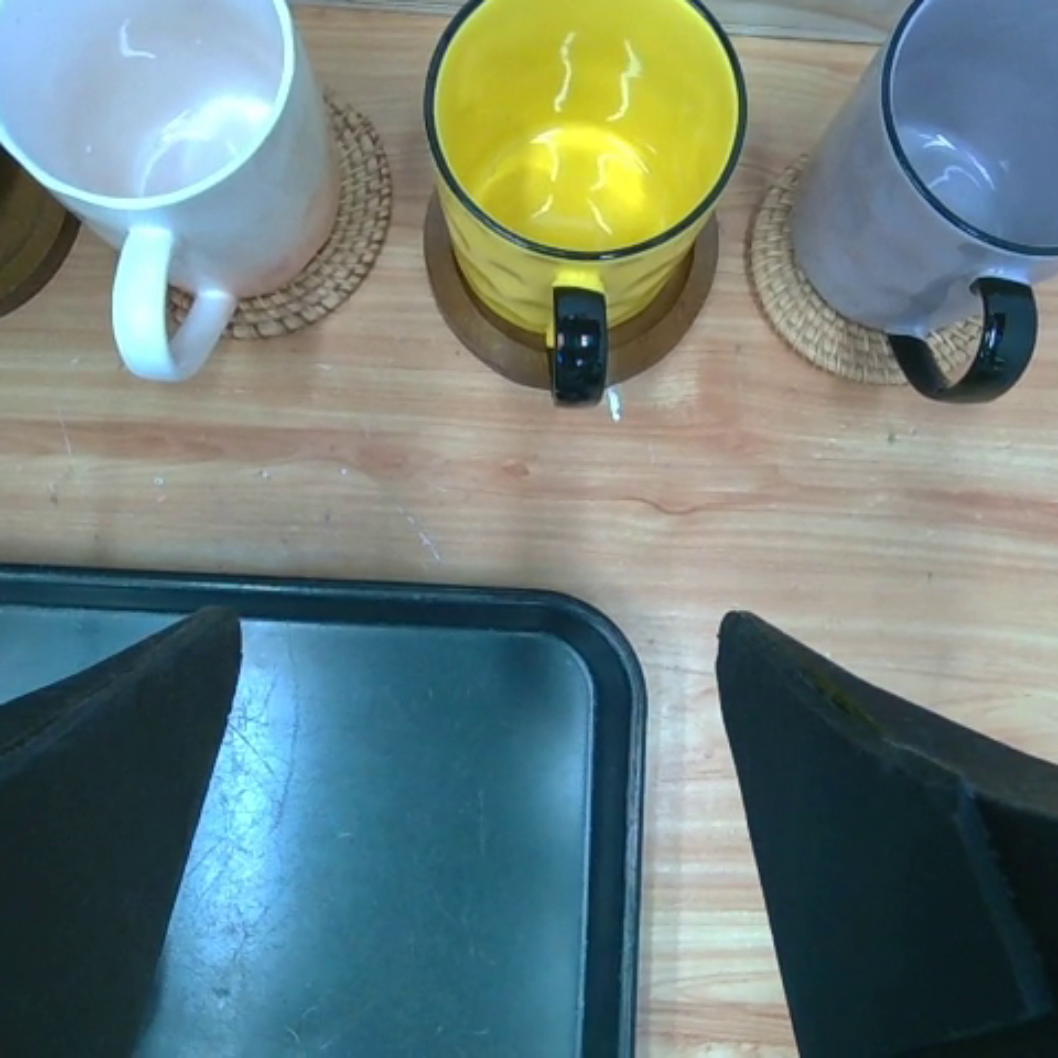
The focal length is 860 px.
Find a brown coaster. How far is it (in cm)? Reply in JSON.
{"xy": [646, 336], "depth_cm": 31.6}
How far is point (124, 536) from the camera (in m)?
0.32
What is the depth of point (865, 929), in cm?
8.9
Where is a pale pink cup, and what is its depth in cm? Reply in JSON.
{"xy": [168, 115], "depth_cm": 30.5}
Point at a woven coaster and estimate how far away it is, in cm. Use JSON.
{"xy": [333, 274], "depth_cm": 32.0}
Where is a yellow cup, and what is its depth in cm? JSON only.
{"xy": [585, 120], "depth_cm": 29.6}
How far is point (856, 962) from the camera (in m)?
0.09
